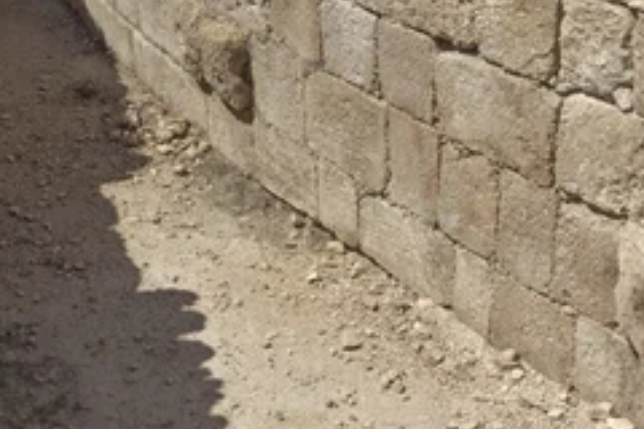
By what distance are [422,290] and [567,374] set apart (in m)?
0.88

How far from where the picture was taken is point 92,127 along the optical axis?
730 cm

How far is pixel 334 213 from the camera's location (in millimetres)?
5979

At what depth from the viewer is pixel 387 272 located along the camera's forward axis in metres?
5.71

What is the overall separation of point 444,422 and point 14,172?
9.97ft

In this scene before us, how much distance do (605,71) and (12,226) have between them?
10.7 ft

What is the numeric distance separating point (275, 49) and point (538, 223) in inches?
77.4

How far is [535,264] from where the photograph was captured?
4.81 meters

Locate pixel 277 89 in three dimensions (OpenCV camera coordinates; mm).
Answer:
(-223, -636, 6181)

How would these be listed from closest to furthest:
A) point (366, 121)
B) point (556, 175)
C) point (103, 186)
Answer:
point (556, 175), point (366, 121), point (103, 186)

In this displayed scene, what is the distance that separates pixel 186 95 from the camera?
7.18 m

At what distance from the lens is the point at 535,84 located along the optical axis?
4.52m

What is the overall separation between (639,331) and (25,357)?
2541 millimetres

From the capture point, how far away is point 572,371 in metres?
4.83

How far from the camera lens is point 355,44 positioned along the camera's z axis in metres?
5.48

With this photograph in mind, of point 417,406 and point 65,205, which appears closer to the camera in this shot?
point 417,406

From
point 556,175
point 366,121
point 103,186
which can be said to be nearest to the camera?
point 556,175

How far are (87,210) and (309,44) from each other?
1.52 metres

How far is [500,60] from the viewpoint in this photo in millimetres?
4647

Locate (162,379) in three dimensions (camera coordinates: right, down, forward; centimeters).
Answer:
(-66, 68, 515)

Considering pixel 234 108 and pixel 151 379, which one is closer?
pixel 151 379

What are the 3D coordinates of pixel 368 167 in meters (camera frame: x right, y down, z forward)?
(0.22, -0.22, 5.62)

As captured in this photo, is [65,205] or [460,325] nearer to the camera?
[460,325]
